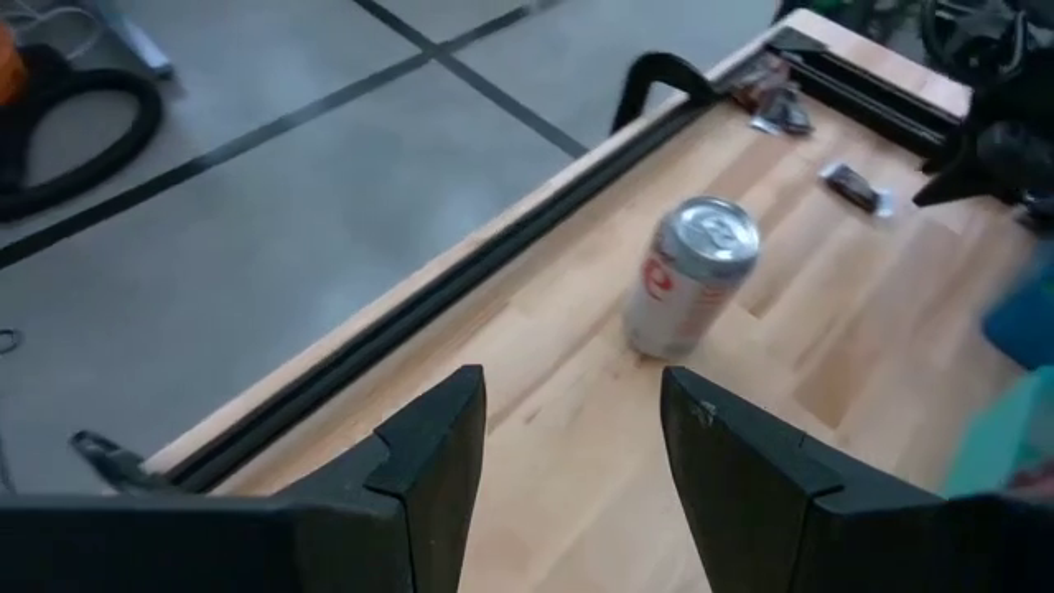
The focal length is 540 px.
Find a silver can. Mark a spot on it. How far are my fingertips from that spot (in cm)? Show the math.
Where the fingertips would meet: at (579, 394), depth ≈ 11.0 cm
Silver can: at (692, 275), depth ≈ 32.9 cm
Ahead = object depth − fingertip depth = 32.9 − 11.0 = 21.9 cm
Right of the fingertips ≈ 9.0 cm
Down from the fingertips ≈ -3.5 cm
Distance = √(ahead² + right² + down²) = √(21.9² + 9.0² + (-3.5)²) = 23.9 cm
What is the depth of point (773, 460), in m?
0.07
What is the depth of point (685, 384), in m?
0.10
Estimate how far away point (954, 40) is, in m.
0.39
